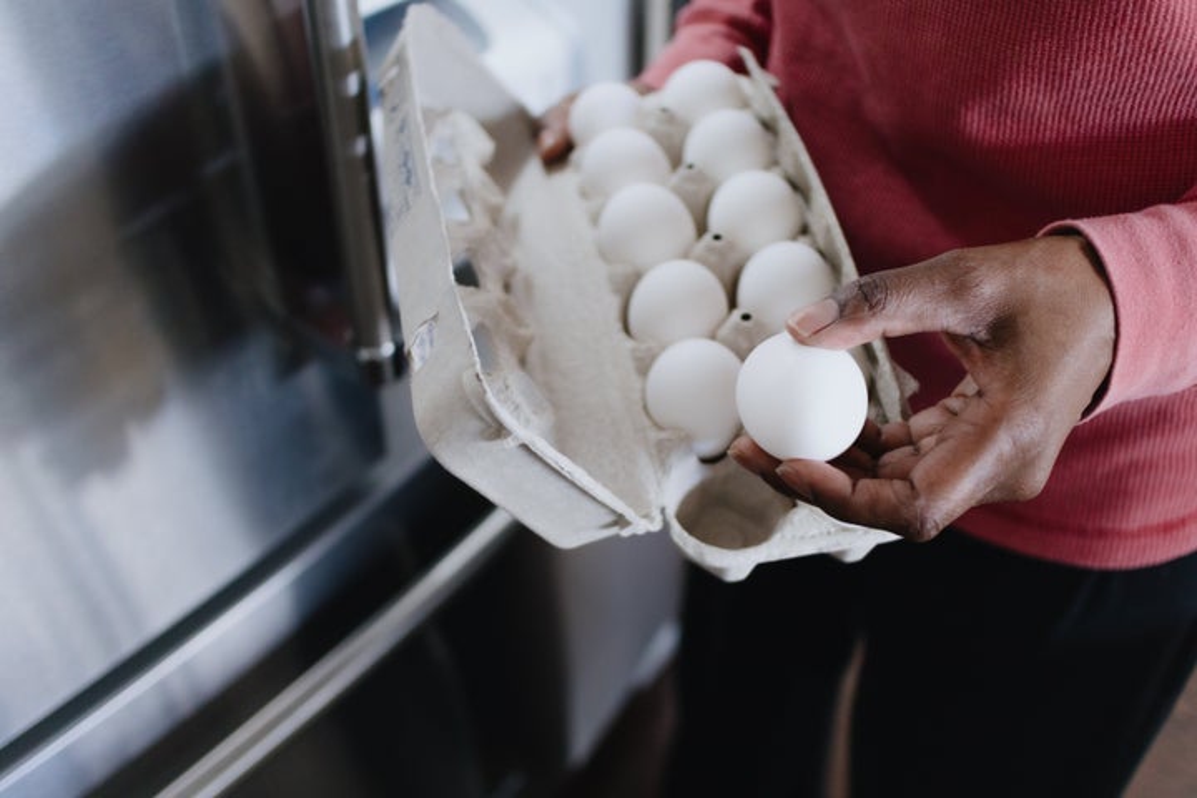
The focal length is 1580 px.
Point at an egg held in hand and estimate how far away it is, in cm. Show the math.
Position in the image: (802, 399)
Opposite edges: (740, 371), (863, 426)
Apparent size = sqrt((863 - 740)**2 + (426 - 371)**2) = 135 px
Real size ~ 4.5 cm
Depth = focal length * real size / apparent size = 1580 * 4.5 / 135 = 52.7 cm
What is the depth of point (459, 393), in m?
0.505
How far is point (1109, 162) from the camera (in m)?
0.561
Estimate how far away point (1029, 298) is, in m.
0.503
